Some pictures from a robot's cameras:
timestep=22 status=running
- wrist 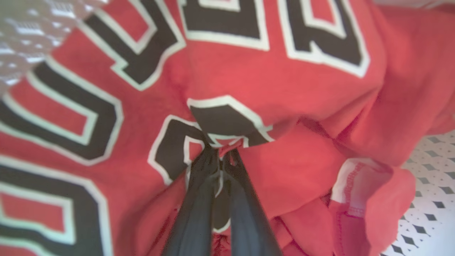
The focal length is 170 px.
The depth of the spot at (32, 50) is 5.3 inches.
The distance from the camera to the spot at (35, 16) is 5.1 inches.
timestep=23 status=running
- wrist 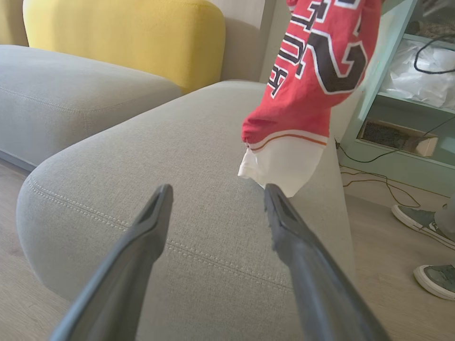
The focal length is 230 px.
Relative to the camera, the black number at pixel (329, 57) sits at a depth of 6.8 inches.
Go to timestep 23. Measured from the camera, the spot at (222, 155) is 16.9 inches away.
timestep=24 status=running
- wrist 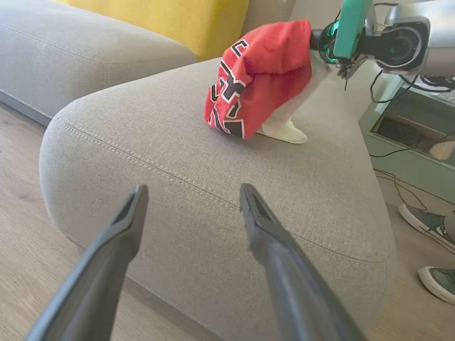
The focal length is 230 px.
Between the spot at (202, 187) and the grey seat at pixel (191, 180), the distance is 0.6 inches.
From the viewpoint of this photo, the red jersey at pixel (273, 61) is 10.5 inches away.
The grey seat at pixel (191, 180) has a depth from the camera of 11.2 inches.
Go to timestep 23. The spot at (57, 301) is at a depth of 20.1 inches.
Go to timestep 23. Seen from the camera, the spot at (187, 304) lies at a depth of 11.5 inches.
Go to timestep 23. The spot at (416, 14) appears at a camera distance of 36.9 inches.
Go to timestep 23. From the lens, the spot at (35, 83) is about 26.2 inches away.
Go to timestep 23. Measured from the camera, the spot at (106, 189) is 13.4 inches away.
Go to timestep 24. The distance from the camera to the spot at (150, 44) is 28.7 inches.
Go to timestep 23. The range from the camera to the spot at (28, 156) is 28.3 inches.
